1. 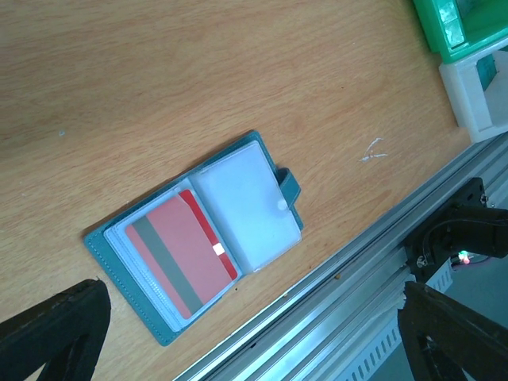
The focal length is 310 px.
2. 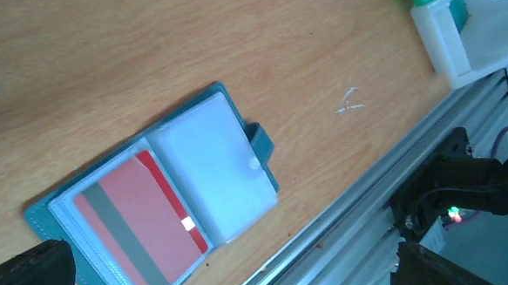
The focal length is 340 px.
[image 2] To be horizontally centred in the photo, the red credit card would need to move right.
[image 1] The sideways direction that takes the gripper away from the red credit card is right.
